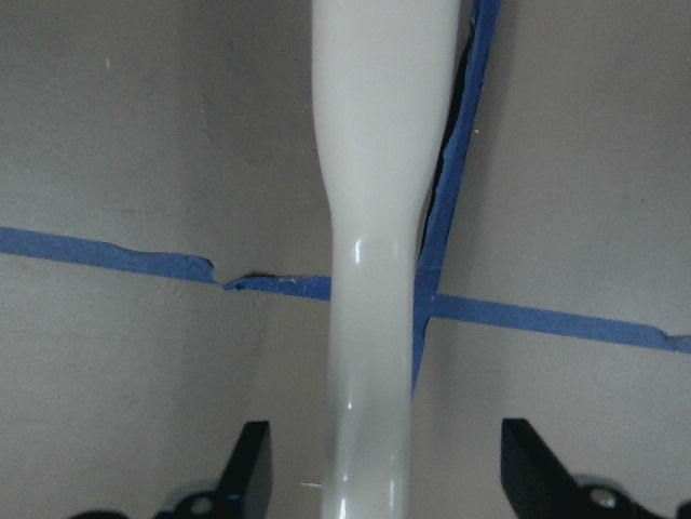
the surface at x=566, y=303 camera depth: 21 cm
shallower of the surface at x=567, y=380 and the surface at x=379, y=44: the surface at x=379, y=44
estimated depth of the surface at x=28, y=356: 20 cm
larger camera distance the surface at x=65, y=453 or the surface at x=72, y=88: the surface at x=65, y=453
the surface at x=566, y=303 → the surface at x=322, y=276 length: 10 cm
